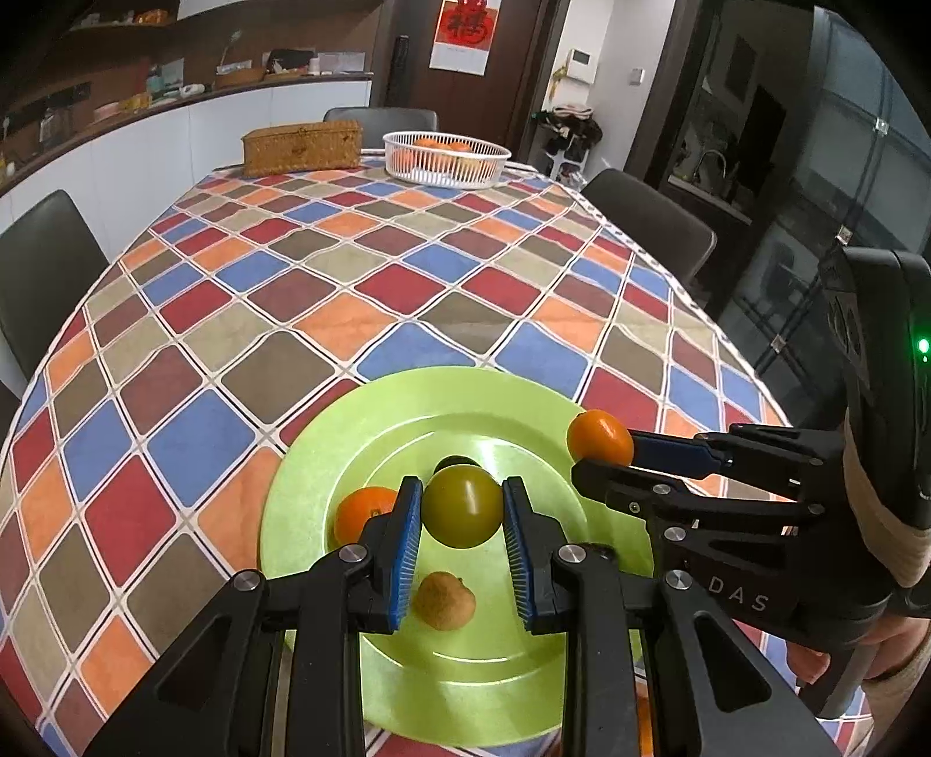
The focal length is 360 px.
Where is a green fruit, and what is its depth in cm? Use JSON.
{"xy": [464, 505], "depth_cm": 11.0}
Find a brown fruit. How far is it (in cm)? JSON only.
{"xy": [444, 602], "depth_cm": 13.6}
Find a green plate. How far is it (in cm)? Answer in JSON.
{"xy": [480, 684], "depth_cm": 12.4}
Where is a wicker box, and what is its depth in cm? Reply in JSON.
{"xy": [334, 143], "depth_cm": 56.2}
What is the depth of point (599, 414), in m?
0.160
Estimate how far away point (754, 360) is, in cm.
103.5
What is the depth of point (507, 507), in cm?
10.9
